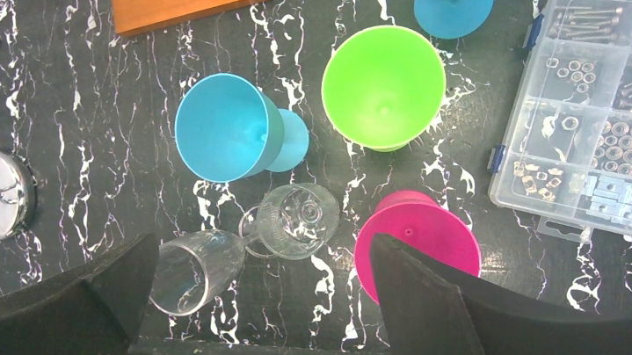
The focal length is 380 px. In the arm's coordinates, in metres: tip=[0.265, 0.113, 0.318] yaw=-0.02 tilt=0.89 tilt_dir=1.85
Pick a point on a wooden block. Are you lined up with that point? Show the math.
Wooden block: at (156, 3)
Going straight down, the gripper lands at: (348, 198)
Offset right in the picture: about -0.234 m
Offset up in the picture: about 0.244 m
Picture right, in the arm's axes = (cos(yaw), sin(yaw)) = (cos(-0.02), sin(-0.02)) = (1.000, -0.020)
Picture up, in the arm's axes = (-sin(yaw), cos(yaw)) = (0.020, 1.000)
Move = offset right * picture right + offset up * picture up = -0.234 * (1.000, -0.020) + 0.244 * (0.020, 1.000) = (-0.229, 0.249) m
Goal = tip + move = (0.265, 0.113) + (-0.229, 0.249) = (0.036, 0.362) m
Length of the move = sqrt((-0.229)^2 + 0.249^2) = 0.338 m
Lined up (within 0.02 m)? 0.338 >= 0.02, so no
